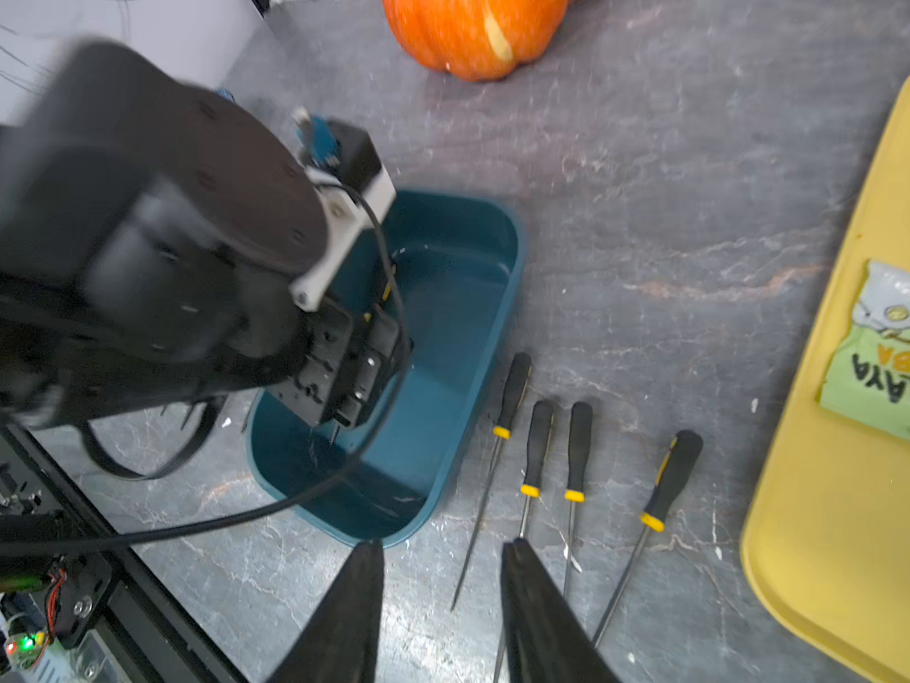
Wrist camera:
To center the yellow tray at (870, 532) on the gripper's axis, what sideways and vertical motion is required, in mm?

Right by 234 millimeters, down by 93 millimeters.

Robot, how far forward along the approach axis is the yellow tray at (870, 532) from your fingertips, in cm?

8.2 centimeters.

